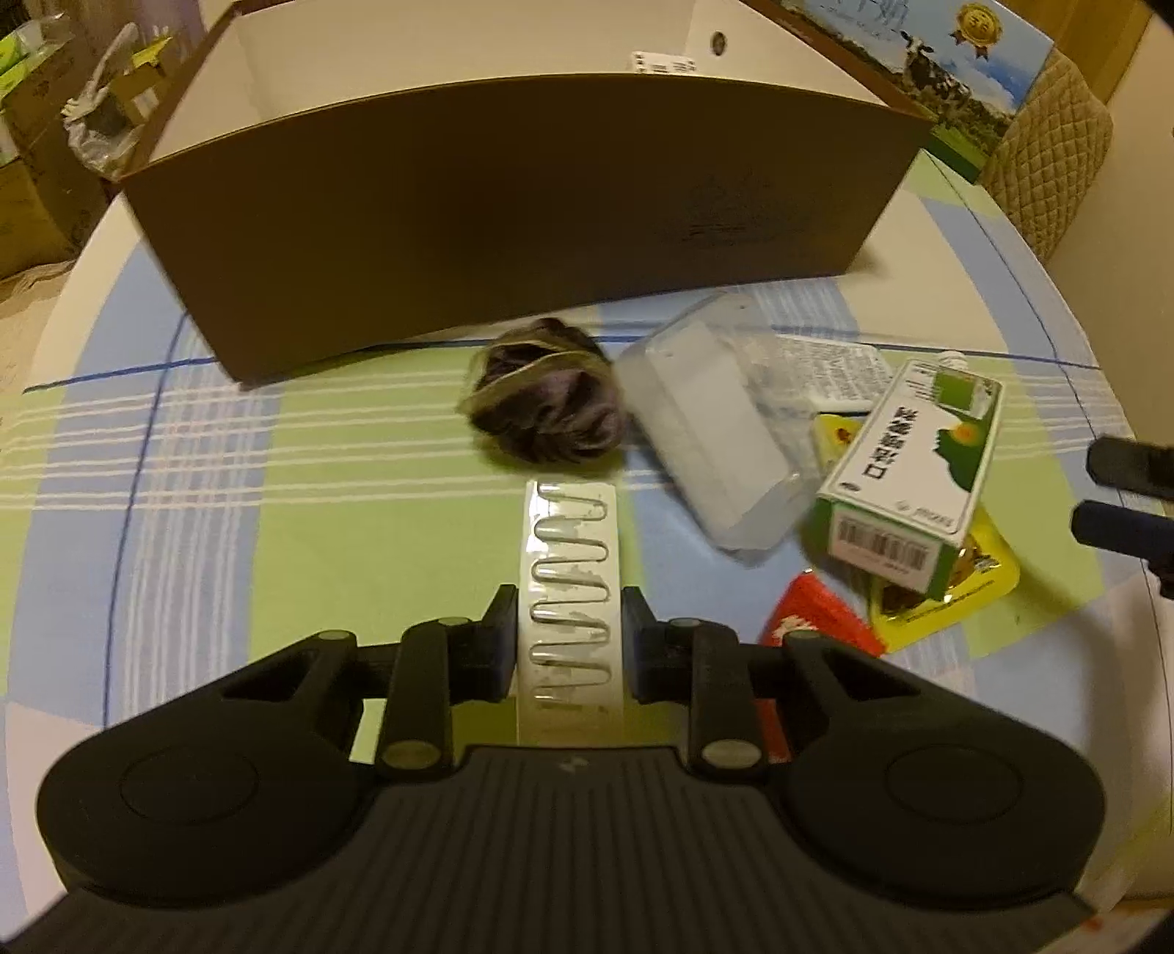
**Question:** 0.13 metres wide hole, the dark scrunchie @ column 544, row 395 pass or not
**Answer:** Yes.

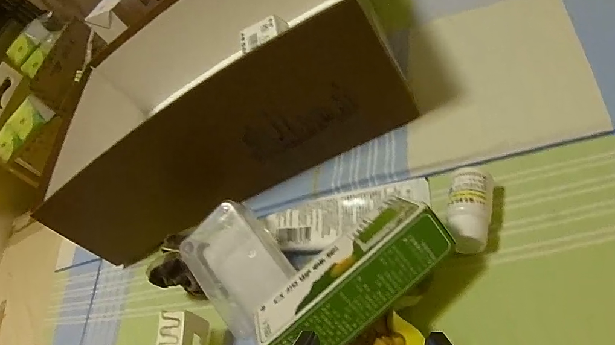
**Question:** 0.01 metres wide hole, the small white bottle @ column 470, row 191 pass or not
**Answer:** No.

